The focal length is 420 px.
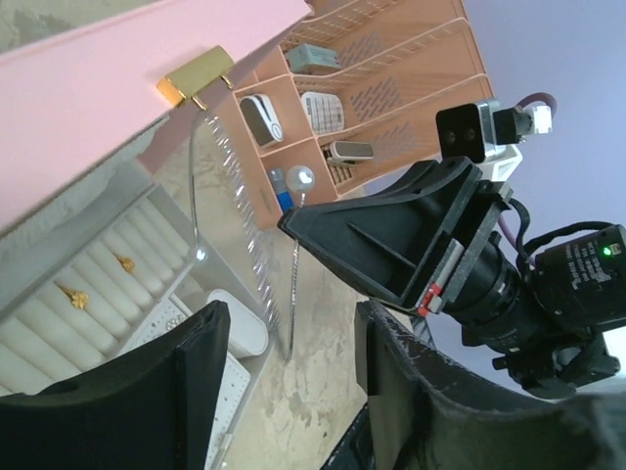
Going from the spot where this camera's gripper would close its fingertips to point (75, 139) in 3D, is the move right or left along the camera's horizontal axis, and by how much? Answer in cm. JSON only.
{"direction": "left", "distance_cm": 4.5}

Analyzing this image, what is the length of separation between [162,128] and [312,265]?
1.177 feet

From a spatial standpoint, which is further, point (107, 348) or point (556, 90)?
point (556, 90)

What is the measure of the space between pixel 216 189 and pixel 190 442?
40.9 cm

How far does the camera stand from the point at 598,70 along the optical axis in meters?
0.634

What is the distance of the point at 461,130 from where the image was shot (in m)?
0.290

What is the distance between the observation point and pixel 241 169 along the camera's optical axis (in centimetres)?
51.1

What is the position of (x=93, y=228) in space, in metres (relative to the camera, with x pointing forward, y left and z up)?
(0.266, 0.139, 0.004)

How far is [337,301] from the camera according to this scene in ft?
2.084

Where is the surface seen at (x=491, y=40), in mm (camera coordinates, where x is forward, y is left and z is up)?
(696, -298, 324)

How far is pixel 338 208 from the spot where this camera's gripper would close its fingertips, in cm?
9.5

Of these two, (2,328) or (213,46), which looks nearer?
(213,46)

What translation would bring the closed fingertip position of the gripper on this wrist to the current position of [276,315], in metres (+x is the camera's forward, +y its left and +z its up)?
(0.360, 0.039, -0.071)

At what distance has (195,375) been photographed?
97mm

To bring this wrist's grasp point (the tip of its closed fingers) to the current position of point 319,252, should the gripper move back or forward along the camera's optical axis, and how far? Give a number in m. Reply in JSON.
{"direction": "forward", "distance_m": 0.080}

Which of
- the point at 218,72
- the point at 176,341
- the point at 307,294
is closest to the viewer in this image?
the point at 176,341

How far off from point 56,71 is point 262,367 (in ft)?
0.949

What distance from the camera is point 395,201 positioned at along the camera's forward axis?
24.2 centimetres

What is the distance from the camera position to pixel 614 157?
2.129 ft

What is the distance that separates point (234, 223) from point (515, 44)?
0.551 metres

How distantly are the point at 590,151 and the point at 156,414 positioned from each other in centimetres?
77.3

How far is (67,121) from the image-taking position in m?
0.089

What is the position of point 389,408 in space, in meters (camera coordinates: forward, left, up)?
(0.087, -0.016, -0.036)

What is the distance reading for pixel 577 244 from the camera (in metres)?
0.261

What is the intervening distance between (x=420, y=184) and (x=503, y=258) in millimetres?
78

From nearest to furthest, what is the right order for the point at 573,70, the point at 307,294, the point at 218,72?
the point at 218,72
the point at 307,294
the point at 573,70
